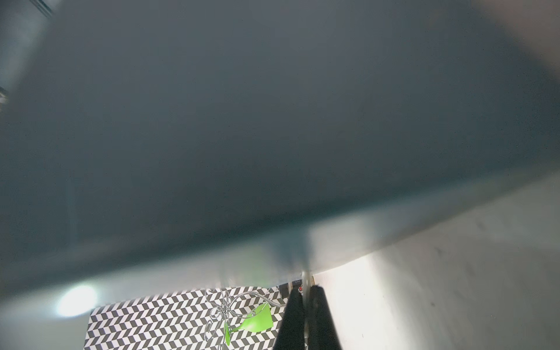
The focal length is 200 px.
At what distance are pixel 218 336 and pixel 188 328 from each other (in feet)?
0.35

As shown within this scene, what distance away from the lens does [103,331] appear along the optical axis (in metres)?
0.64

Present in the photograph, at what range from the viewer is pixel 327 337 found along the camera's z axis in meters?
0.06

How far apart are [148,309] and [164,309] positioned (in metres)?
0.06

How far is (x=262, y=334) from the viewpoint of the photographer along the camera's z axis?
2.218ft

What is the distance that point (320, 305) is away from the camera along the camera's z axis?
0.251 ft

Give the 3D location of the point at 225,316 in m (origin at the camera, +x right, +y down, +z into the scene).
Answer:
(-0.226, 0.440, 0.684)

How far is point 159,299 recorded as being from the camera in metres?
0.69

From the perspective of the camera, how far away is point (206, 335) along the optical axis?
65.4 cm

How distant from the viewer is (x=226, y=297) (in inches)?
28.14

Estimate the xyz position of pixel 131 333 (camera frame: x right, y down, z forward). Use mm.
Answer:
(-520, 465, 640)

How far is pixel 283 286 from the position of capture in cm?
54.5

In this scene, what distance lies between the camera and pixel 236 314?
0.69 metres

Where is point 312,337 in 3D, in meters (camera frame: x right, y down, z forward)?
(0.008, 0.049, 0.066)

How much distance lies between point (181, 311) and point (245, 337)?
0.24 metres
